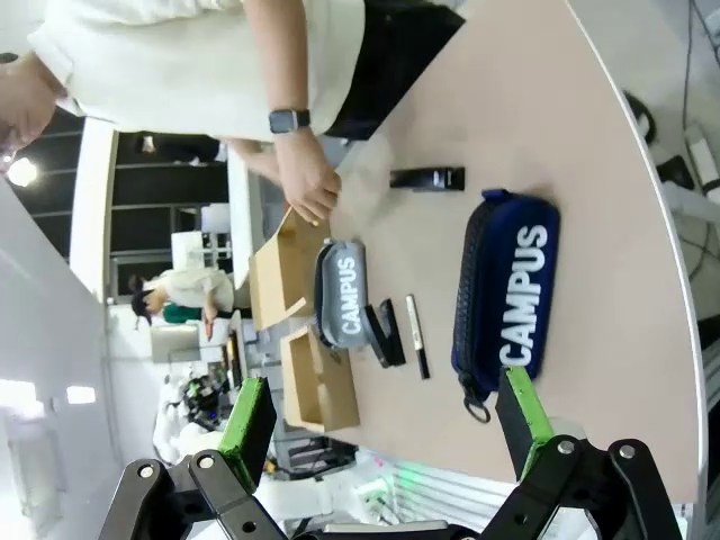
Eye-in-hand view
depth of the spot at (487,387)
The camera is 42.2 cm from the spot at (487,387).

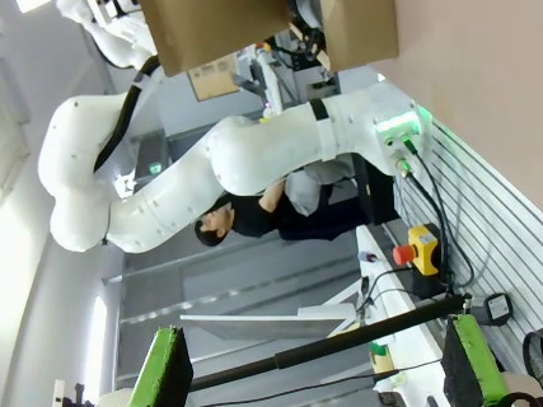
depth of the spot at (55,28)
The camera is 414.9 cm from the spot at (55,28).

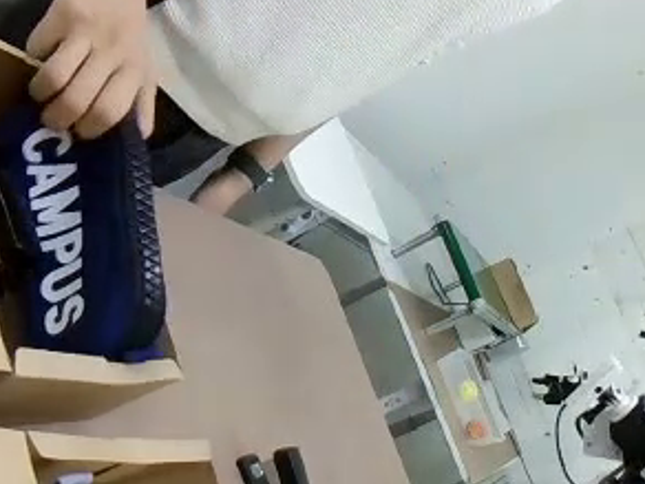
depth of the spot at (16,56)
The camera is 53.9 cm from the spot at (16,56).

